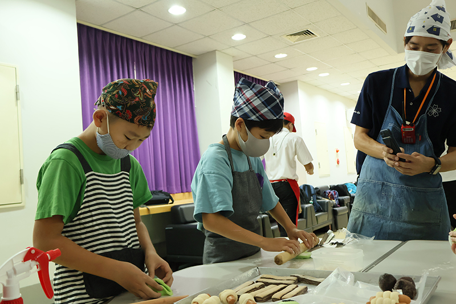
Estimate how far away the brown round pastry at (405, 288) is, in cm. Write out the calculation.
Endpoints: (396, 282), (416, 293)
Real size ≈ 5.1 cm
Size in pixels = √((416 − 396)² + (293 − 282)²) = 23 px
Focal length ≈ 360 px
Depth = focal length × real size ÷ size in pixels = 360 × 5.1 ÷ 23 = 79.8 cm
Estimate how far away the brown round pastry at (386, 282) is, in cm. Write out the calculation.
Endpoints: (385, 273), (385, 290)
Real size ≈ 4.1 cm
Size in pixels = 290 − 273 = 17 px
Depth = focal length × real size ÷ size in pixels = 360 × 4.1 ÷ 17 = 86.8 cm
